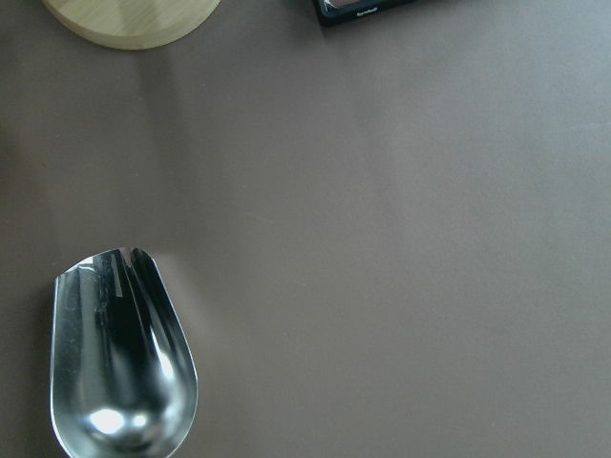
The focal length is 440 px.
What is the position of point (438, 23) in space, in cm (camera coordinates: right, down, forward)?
(9.9, -15.4, 33.2)

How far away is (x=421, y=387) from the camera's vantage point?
33.2 cm

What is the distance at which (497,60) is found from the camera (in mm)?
333

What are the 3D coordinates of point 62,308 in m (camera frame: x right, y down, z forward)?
(-0.165, 0.055, 0.298)

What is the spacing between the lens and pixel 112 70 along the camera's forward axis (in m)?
0.324

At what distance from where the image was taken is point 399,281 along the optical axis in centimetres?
33.2

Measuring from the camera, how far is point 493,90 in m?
0.333

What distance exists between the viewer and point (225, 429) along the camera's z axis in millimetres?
328

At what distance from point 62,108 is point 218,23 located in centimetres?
13.0

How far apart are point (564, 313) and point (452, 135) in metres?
0.161

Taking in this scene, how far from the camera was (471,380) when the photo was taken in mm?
333

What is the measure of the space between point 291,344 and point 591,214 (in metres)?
0.249

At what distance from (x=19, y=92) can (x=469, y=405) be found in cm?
40.7

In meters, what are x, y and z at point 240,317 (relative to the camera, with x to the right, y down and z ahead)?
(-0.049, 0.067, 0.328)

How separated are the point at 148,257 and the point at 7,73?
0.570ft

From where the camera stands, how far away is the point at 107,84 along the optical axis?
1.064 feet

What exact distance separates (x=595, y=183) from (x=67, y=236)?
1.306 feet

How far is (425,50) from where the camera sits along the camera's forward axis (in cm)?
33.1
